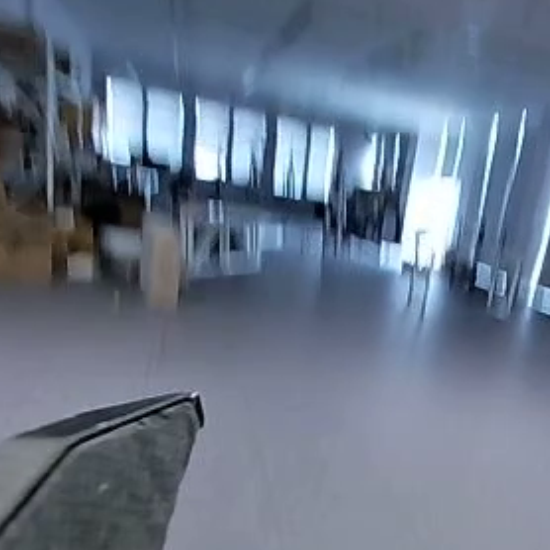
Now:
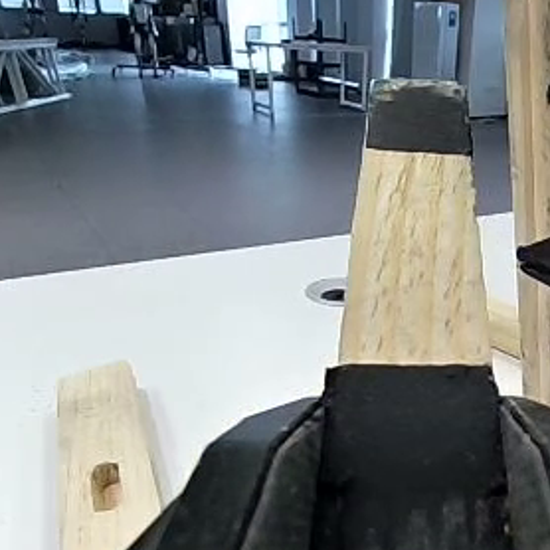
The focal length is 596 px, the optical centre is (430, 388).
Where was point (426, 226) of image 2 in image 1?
out of view
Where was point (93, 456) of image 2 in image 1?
out of view
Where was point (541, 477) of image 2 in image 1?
on the gripper
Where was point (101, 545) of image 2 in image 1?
out of view
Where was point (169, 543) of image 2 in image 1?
on the gripper
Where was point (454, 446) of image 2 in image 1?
out of view
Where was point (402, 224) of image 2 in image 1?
out of view
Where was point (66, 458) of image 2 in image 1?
out of view
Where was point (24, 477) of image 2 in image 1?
out of view
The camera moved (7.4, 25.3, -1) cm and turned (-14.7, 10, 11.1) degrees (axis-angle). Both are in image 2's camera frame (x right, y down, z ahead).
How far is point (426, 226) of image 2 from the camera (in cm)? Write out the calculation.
In image 1: out of view, so can't triangulate
Depth: about 12.4 cm
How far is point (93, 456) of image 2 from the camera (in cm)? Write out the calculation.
In image 1: out of view, so can't triangulate
Depth: about 26.0 cm
